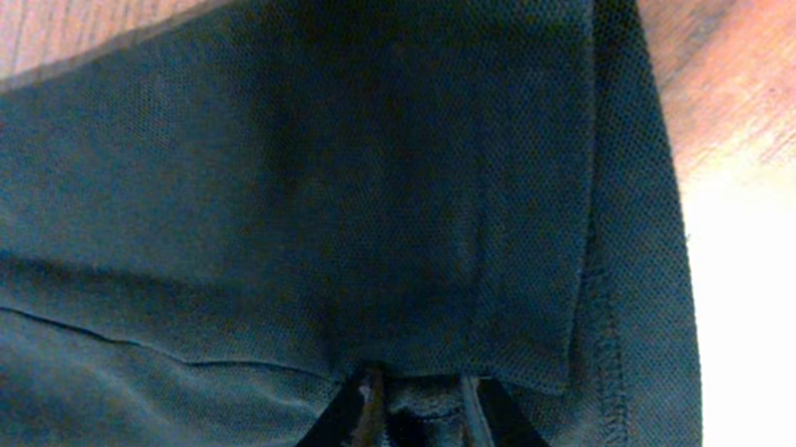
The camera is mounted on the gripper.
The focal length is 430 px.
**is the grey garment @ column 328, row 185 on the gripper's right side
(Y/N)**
N

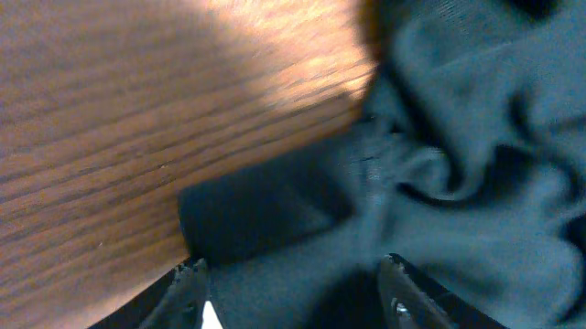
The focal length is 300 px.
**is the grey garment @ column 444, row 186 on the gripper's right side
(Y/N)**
Y

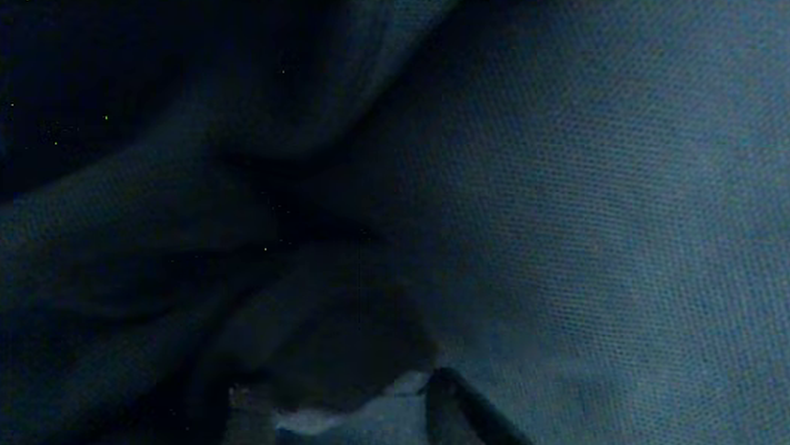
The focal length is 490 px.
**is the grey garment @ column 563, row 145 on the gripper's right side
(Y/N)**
Y

